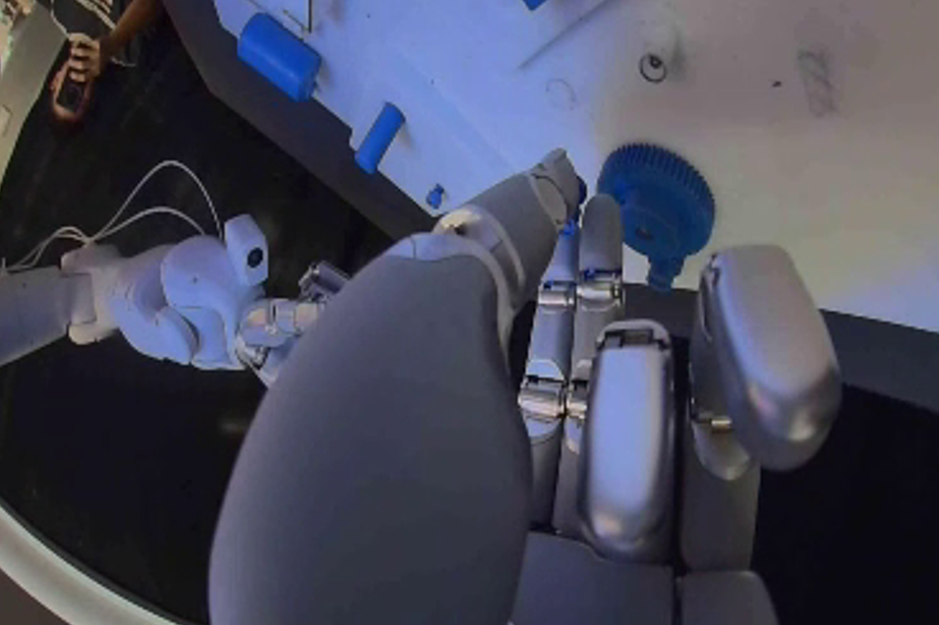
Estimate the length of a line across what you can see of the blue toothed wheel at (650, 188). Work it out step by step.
Real span: about 5.3 cm
Opposite edges: (625, 147), (691, 253)
Apparent span = sqrt((691 - 625)^2 + (253 - 147)^2) = 125 px
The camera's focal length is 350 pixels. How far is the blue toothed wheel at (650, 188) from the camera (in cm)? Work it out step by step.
Depth = focal length * real span / apparent span = 350 * 5.3 / 125 = 14.8 cm
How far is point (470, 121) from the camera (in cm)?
19.6
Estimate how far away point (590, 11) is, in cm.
9.3
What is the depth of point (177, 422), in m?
0.84
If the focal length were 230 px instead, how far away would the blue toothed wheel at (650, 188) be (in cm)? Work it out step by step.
Depth = focal length * real span / apparent span = 230 * 5.3 / 125 = 9.8 cm
